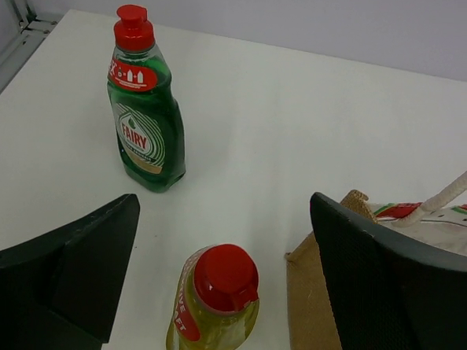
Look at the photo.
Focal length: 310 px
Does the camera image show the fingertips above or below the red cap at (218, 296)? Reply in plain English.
The fingertips appear above the red cap at (218, 296) in the camera image.
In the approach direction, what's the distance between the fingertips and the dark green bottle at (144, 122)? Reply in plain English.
The forward distance from the fingertips along the gripper's axis to the dark green bottle at (144, 122) is 12.9 centimeters.
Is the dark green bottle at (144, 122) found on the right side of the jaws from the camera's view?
no
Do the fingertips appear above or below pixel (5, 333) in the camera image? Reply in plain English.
The fingertips appear above pixel (5, 333) in the camera image.
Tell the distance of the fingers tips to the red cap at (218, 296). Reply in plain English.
The red cap at (218, 296) lies roughly 4.3 centimeters from the fingertips.
